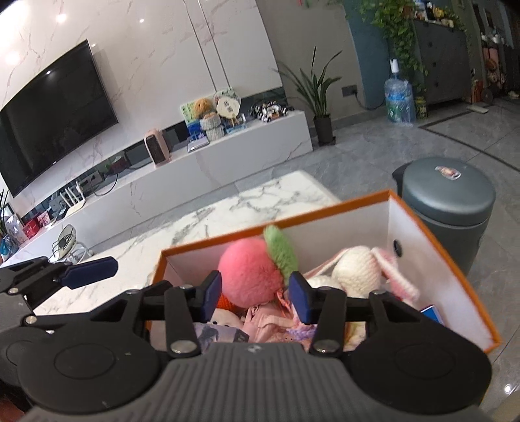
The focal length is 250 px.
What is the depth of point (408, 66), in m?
1.53
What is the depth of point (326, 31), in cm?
147.2
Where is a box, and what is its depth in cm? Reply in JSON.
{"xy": [378, 218], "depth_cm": 27.5}
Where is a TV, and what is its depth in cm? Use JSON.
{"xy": [64, 107], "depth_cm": 113.8}
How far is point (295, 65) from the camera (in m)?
1.59
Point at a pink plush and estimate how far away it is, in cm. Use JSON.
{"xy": [252, 279], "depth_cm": 23.9}
